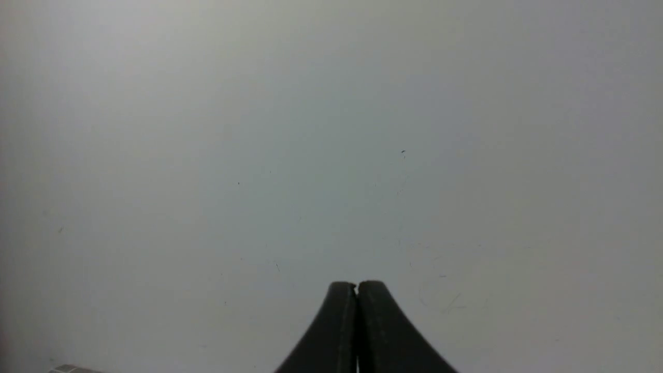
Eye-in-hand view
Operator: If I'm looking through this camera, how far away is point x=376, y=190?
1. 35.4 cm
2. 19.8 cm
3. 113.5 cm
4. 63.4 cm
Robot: 4
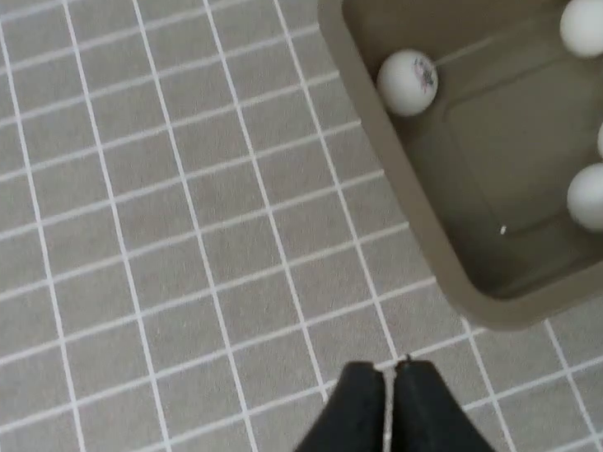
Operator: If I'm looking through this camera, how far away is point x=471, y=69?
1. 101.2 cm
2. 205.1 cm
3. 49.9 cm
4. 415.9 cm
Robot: 3
